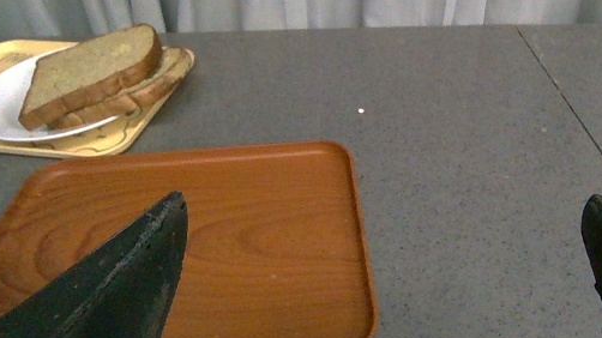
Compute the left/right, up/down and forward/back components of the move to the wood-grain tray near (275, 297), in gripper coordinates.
left 59 mm, down 225 mm, forward 150 mm
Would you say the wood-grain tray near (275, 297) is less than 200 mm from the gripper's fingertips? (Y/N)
N
